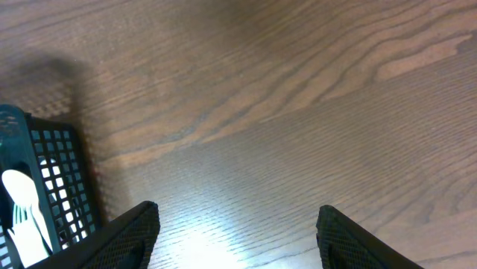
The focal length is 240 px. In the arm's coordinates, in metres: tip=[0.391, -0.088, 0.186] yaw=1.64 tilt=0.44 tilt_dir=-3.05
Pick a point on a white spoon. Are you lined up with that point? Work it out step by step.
White spoon: pixel (19, 183)
Spot straight below the gripper: (239, 165)
Offset right in the picture ≈ -0.260 m
Offset up in the picture ≈ -0.023 m
Picture right, in the arm's axes = (cos(yaw), sin(yaw)) = (cos(1.64), sin(1.64)) = (-0.069, 0.998)
Picture up, in the arm's axes = (-sin(yaw), cos(yaw)) = (-0.998, -0.069)
Move = offset right × picture right + offset up × picture up = -0.260 × (-0.069, 0.998) + (-0.023) × (-0.998, -0.069) = (0.041, -0.258) m
Goal = tip + move = (0.391, -0.088) + (0.041, -0.258) = (0.432, -0.346) m
Length of the move = √(0.041² + (-0.258)²) = 0.261 m
Lined up (within 0.02 m)? 0.261 ≥ 0.02, so no
